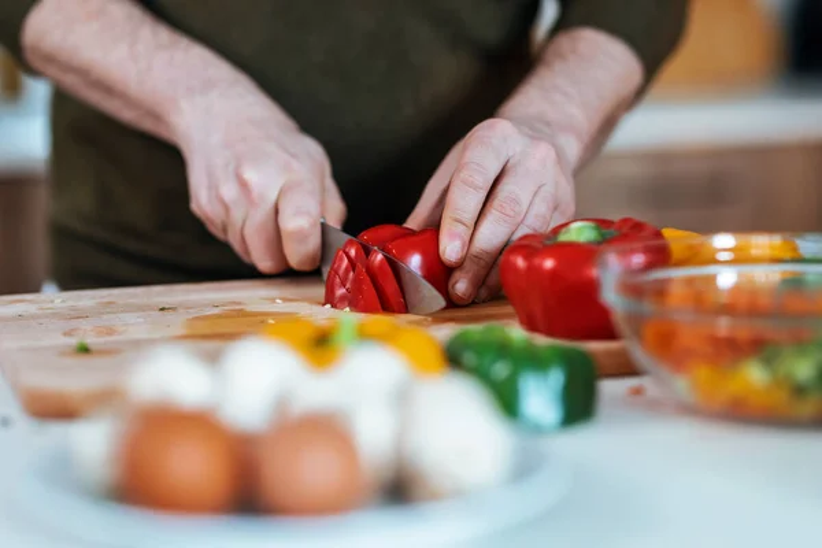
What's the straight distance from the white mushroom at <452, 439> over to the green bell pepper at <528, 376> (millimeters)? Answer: 153 mm.
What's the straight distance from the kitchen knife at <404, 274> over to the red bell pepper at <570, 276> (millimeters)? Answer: 153 mm.
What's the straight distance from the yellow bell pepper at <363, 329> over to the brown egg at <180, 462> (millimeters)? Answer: 202 mm.
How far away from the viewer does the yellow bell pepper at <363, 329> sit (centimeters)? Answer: 89.0 cm.
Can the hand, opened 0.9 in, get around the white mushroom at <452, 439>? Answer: No.
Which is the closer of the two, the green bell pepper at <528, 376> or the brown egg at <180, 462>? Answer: The brown egg.
